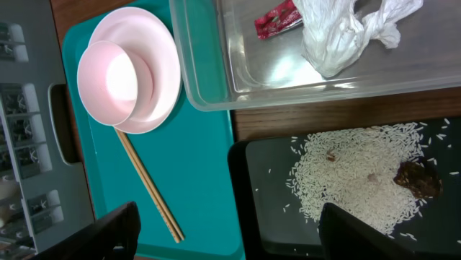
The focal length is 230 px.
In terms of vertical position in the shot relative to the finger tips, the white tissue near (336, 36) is further up.
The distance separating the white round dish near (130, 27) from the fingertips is 361 mm.
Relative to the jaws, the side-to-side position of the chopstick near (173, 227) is 93 mm left.
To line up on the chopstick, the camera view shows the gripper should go down.
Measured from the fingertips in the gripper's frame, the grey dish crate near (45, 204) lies 318 mm left, 214 mm down and 236 mm forward.
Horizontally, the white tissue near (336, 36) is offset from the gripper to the right.
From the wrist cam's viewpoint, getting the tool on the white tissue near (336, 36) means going up.
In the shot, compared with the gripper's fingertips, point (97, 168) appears higher.
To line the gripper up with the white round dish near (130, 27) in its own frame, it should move 154 mm left and 64 mm up.
